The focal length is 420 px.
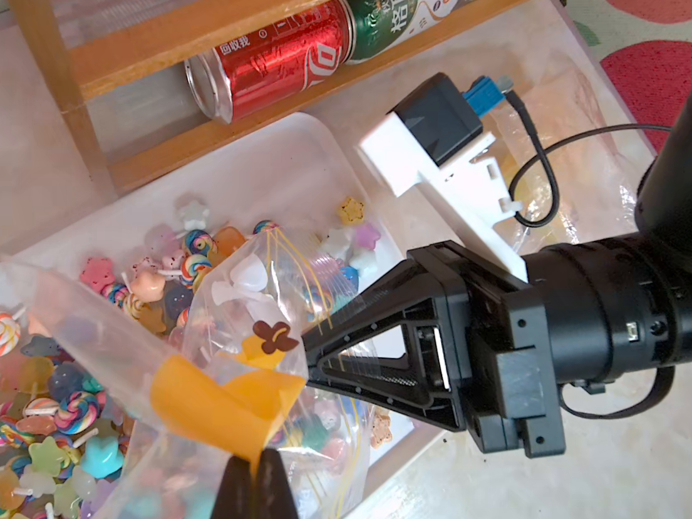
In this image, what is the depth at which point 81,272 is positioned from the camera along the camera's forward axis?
0.880 ft

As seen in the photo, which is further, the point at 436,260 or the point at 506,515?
the point at 506,515

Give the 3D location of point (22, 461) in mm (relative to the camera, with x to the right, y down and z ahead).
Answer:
(-193, 115, 220)

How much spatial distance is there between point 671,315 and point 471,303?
0.227 ft

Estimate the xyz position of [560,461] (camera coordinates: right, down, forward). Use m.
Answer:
(0.172, 0.157, 0.419)

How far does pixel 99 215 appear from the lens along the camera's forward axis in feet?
0.899

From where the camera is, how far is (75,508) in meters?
0.224

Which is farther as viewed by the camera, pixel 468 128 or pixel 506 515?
pixel 506 515

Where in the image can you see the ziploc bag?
(107,334)

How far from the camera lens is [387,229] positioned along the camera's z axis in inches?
15.10

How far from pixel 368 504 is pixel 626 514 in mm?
236

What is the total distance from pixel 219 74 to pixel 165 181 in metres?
0.093

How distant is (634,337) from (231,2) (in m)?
0.214

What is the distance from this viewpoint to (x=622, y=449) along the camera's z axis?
0.447m

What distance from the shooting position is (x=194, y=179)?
0.313m

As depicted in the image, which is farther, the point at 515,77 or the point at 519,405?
the point at 515,77

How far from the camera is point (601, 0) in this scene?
0.553m

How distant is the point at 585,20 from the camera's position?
57.4 centimetres
